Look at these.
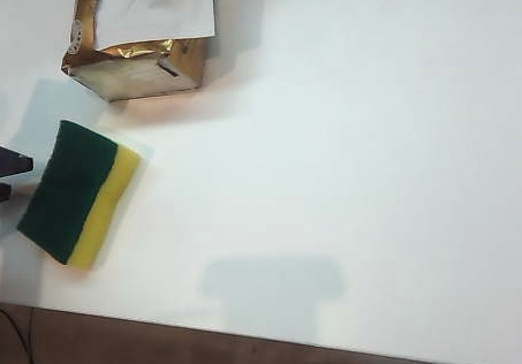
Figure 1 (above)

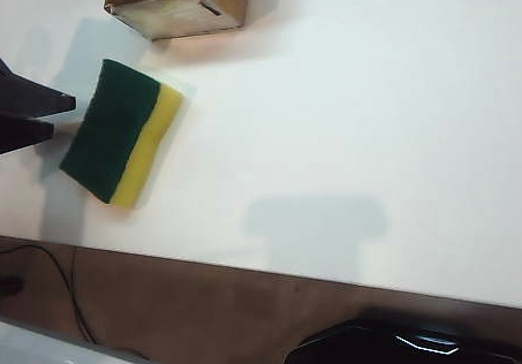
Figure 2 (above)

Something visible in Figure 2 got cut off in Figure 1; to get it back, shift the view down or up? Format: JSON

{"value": "down"}

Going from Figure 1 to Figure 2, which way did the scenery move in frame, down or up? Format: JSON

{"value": "up"}

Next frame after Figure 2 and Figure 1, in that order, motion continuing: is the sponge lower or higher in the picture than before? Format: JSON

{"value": "lower"}

